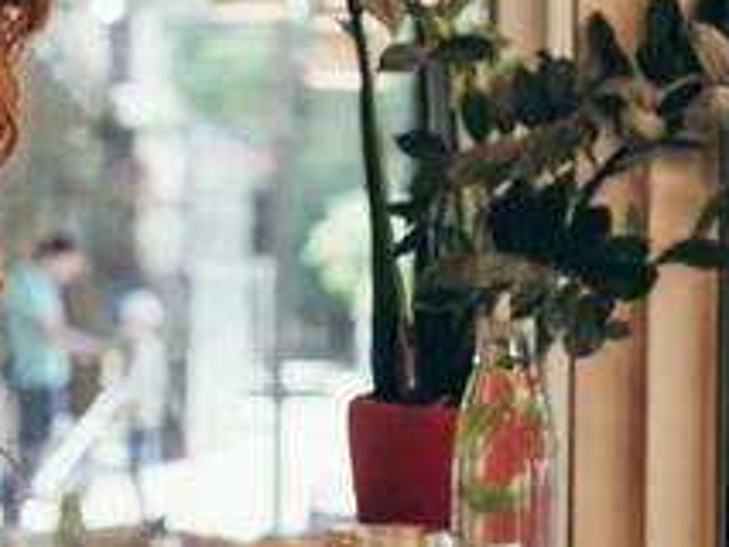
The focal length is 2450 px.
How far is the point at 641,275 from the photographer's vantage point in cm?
269

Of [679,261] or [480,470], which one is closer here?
[480,470]

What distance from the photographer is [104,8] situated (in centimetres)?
342

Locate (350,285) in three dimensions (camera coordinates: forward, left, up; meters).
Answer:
(3.41, 0.02, -0.02)

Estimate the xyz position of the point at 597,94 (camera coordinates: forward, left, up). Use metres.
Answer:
(2.83, -0.26, 0.20)

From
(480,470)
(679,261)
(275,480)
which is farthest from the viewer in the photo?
(275,480)

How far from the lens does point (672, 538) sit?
309 cm

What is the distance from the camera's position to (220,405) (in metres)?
3.42

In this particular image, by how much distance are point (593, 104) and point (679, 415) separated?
47 cm

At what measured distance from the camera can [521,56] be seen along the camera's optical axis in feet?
10.5

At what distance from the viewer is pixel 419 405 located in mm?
2450

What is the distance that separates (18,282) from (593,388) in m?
0.83

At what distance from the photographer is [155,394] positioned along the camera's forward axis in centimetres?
342

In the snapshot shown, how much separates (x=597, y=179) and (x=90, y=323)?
0.97 metres

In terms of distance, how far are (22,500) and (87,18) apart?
0.68 metres

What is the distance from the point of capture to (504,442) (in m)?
2.10

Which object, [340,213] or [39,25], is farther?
[340,213]

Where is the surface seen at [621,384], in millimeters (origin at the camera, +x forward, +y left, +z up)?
(3120, -320, -140)

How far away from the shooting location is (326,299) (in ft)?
11.2

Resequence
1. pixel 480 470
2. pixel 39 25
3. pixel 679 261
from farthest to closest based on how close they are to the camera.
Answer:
pixel 679 261
pixel 480 470
pixel 39 25

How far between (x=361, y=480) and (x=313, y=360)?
977 millimetres

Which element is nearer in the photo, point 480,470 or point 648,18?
point 480,470

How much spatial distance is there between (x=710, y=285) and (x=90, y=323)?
0.88 meters
